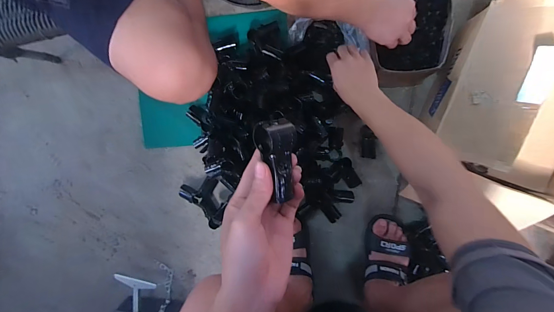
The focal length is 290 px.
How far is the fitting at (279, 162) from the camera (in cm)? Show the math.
Opposite edges: (264, 121), (291, 199)
Physical size ≈ 8.5 cm
Size in the image = √((291 - 264)² + (199 - 121)²) = 83 px
Depth = focal length · physical size / size in the image = 290 · 8.5 / 83 = 29.7 cm
